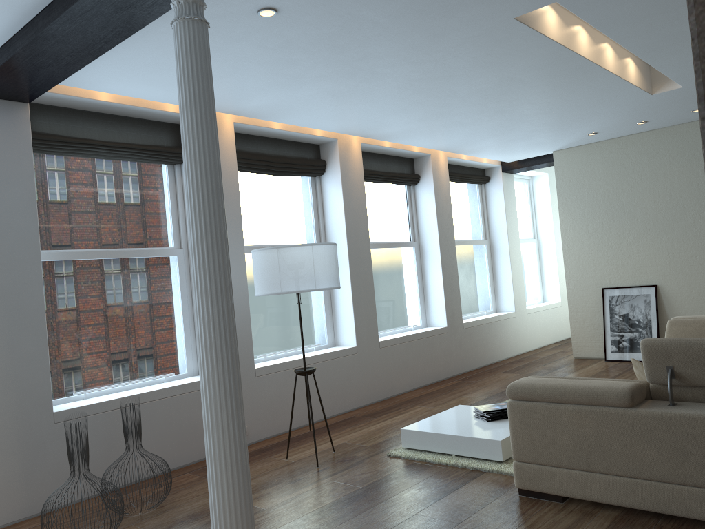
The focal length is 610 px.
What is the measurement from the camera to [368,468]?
4.57 meters

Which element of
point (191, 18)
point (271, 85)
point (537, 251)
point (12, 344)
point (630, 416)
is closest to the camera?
point (191, 18)

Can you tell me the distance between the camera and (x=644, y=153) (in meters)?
8.00

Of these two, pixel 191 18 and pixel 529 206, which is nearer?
pixel 191 18

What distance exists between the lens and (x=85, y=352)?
4876mm

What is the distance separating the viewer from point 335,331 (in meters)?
6.99

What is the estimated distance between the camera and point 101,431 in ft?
15.0

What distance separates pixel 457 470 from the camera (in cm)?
436

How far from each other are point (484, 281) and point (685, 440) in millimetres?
6572

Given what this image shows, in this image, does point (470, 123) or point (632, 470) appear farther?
point (470, 123)

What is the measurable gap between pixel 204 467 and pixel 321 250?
6.69 ft

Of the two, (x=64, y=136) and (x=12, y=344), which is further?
(x=64, y=136)

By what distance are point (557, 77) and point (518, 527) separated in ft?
12.2

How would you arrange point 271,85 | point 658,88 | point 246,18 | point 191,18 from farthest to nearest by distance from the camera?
point 658,88 > point 271,85 > point 246,18 > point 191,18

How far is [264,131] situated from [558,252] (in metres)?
6.78

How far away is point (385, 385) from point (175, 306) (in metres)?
2.73

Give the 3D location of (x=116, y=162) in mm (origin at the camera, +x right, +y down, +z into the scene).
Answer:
(-2031, -878, 5243)

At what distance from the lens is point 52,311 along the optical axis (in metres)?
4.72

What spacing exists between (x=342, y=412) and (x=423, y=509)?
114 inches

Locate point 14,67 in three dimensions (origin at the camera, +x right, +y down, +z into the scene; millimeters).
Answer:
(-2052, -1199, 3710)

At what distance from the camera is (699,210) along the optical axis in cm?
761

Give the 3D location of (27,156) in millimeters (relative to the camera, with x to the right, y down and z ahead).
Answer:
(-2318, -768, 4350)

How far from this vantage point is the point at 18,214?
4.28 metres
